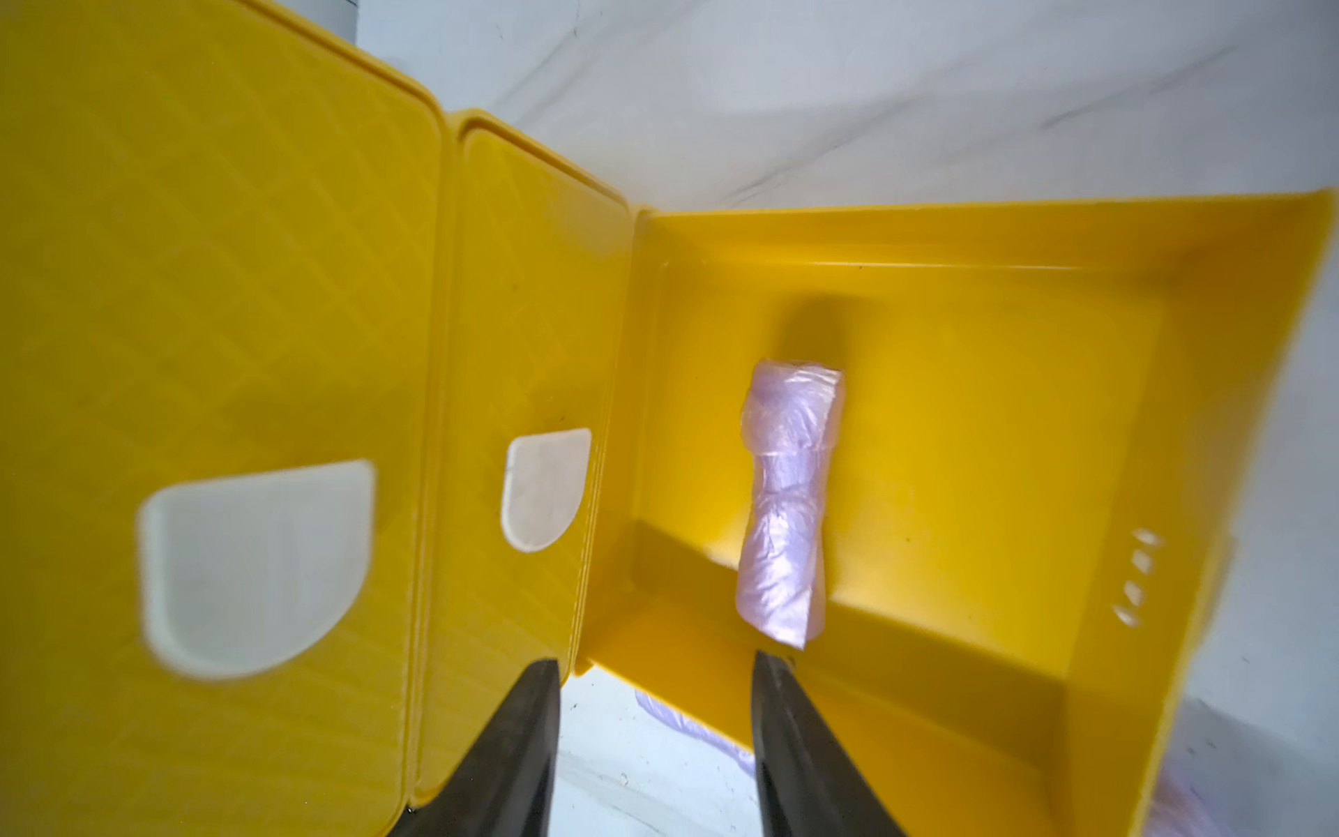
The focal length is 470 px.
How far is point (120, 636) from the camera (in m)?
0.078
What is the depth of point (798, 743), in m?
0.070
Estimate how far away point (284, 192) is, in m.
0.085
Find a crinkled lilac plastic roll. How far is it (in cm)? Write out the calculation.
Location: (797, 393)
Edge pixels: (772, 637), (797, 365)
Size in the image = √((797 - 772)² + (637 - 365)²) = 273 px
Real size ≈ 10.4 cm
Distance = focal length × real size / size in the image = 470 × 10.4 / 273 = 17.9 cm
